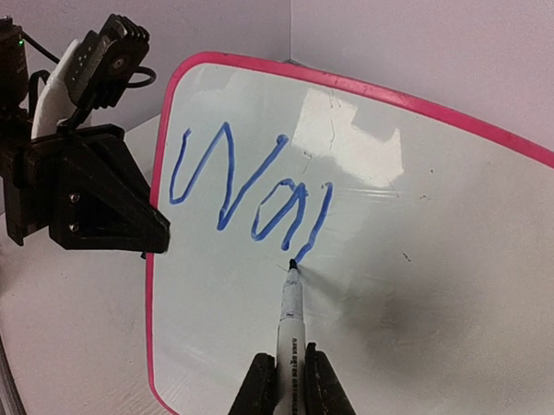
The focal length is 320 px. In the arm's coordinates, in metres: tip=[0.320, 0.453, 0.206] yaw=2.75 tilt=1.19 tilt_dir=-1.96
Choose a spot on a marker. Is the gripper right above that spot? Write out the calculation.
Marker: pixel (289, 410)
Going straight down, the gripper lands at: (295, 364)
Offset right in the image ≈ -0.002 m
Offset up in the image ≈ -0.017 m
Image right, in the arm's axes = (cos(yaw), sin(yaw)) = (cos(2.75), sin(2.75)) = (-0.924, 0.382)
Image up, in the arm's axes = (-sin(yaw), cos(yaw)) = (-0.382, -0.924)
Move = offset right × image right + offset up × image up = -0.002 × (-0.924, 0.382) + (-0.017) × (-0.382, -0.924) = (0.008, 0.015) m
Goal = tip + move = (0.320, 0.453) + (0.008, 0.015) = (0.328, 0.468) m
Length of the move = √(0.008² + 0.015²) = 0.017 m
Lined up (within 0.02 m)? 0.017 < 0.02, so yes
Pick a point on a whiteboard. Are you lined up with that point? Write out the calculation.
Whiteboard: pixel (435, 229)
Going straight down, the gripper lands at: (295, 364)
Offset right in the image ≈ 0.055 m
Offset up in the image ≈ 0.045 m
Image right, in the arm's axes = (cos(yaw), sin(yaw)) = (cos(2.75), sin(2.75)) = (-0.924, 0.382)
Image up, in the arm's axes = (-sin(yaw), cos(yaw)) = (-0.382, -0.924)
Move = offset right × image right + offset up × image up = 0.055 × (-0.924, 0.382) + 0.045 × (-0.382, -0.924) = (-0.068, -0.021) m
Goal = tip + move = (0.320, 0.453) + (-0.068, -0.021) = (0.252, 0.432) m
Length of the move = √((-0.068)² + (-0.021)²) = 0.071 m
Lined up (within 0.02 m)? 0.071 ≥ 0.02, so no
